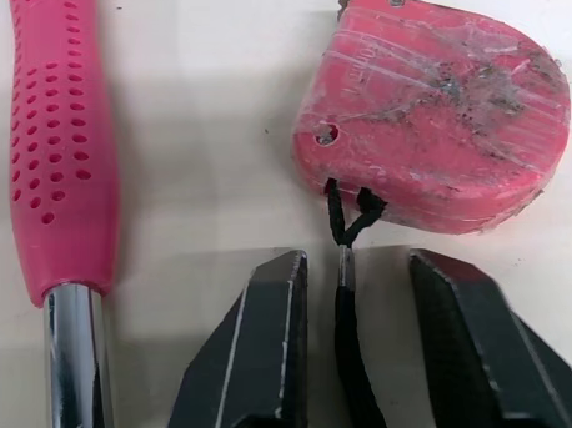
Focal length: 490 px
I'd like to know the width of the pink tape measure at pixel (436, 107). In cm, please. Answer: 5.3 centimeters
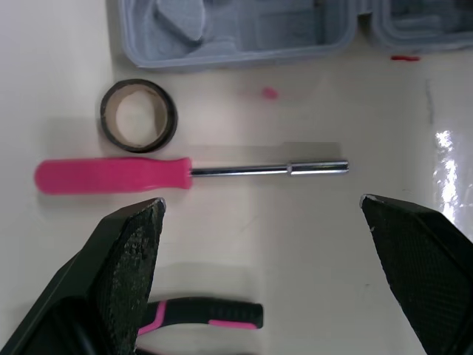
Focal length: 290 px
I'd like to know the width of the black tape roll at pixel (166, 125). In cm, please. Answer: 4.1 centimeters
